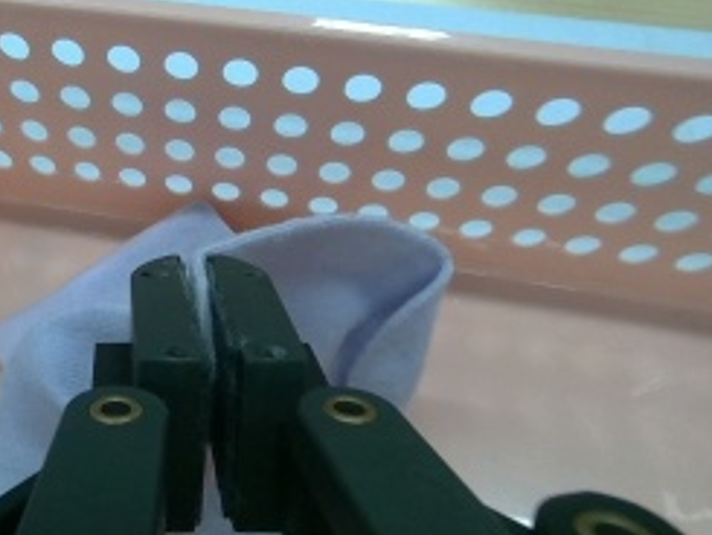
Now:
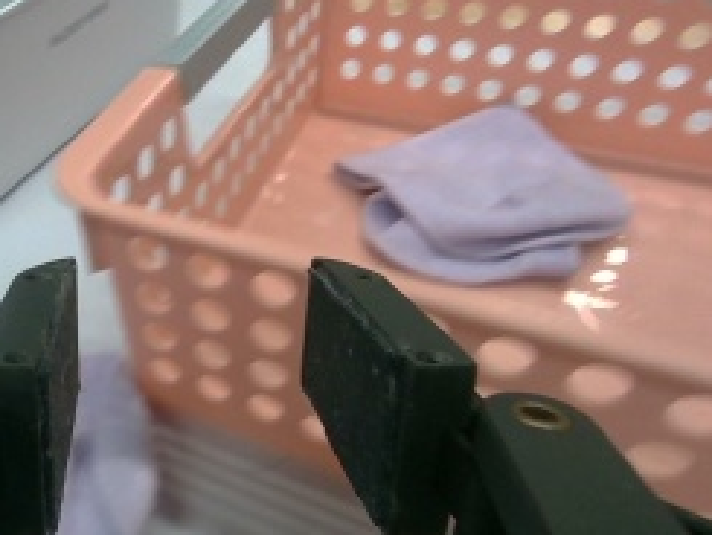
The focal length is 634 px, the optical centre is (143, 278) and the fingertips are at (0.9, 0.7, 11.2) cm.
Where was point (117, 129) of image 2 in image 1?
out of view
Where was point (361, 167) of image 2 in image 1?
[0, 342]
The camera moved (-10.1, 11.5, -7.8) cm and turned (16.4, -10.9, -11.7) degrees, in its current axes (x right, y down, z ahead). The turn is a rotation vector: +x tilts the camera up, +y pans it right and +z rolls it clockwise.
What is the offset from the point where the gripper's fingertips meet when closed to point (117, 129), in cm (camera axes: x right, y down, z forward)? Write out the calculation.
In image 1: out of view, so can't triangulate
Estimated depth ≈ 16.2 cm
Right of the camera = (x − centre x) × depth / focal length = (117 − 143) × 16.2 / 634 = -0.7 cm
Down from the camera = (y − centre y) × depth / focal length = (129 − 278) × 16.2 / 634 = -3.8 cm
Offset = (right, down, depth) − fingertips = (-0.7, -3.8, 16.2) − (0.9, 0.7, 11.2) = (-1.6, -4.5, 5.0) cm
Between the fingers? no
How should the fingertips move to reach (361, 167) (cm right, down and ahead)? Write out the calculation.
In image 1: (0, 342)
Lens distortion: small
With the camera's turn undone = (0, 342) rotated by (-16.4, 10.9, 11.7) degrees = (88, 511)
Parallax in y = 511 − 167 = 344 px
Pixels from centre = 511 − 278 = 233 px
Depth = (focal length × move down − pixels from centre × move ahead) / parallax = (634 × 11.5 − 233 × (-7.8)) / 344 = (7291 − (-1817.4)) / 344 = 9108.4 / 344 = 26.5 cm
Right of the camera = (x − centre x) × depth / focal length = (361 − 143) × 26.5 / 634 = 9.1 cm
Down from the camera = (y − centre y) × depth / focal length = (167 − 278) × 26.5 / 634 = -4.6 cm
Offset = (right, down, depth) − fingertips = (9.1, -4.6, 26.5) − (0.9, 0.7, 11.2) = (8.2, -5.3, 15.3) cm
Between the fingers? no
